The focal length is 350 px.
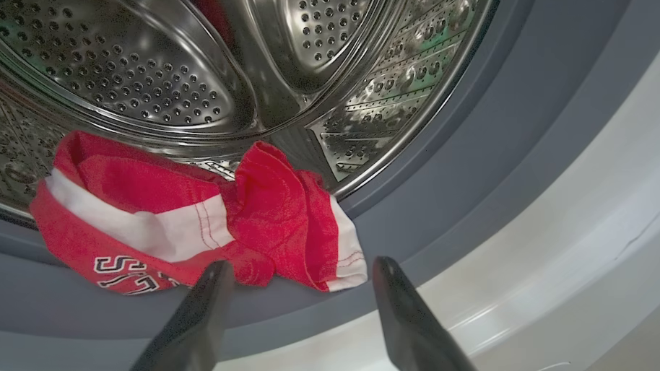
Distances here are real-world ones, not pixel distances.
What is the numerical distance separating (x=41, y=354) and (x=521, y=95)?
237 millimetres

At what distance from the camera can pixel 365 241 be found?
7.55 inches

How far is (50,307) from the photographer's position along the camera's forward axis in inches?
5.94

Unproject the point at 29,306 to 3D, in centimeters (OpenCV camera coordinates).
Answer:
(-13.8, 5.5, 14.6)

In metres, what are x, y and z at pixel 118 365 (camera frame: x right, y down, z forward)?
(-0.108, 0.091, 0.161)

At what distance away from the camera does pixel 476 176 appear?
0.169 meters

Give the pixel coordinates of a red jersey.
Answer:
(191, 216)

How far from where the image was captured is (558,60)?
5.29 inches

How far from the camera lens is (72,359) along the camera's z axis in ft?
0.488

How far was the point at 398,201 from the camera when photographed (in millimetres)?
190

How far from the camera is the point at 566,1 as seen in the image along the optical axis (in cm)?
12.8

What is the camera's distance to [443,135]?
0.180 m
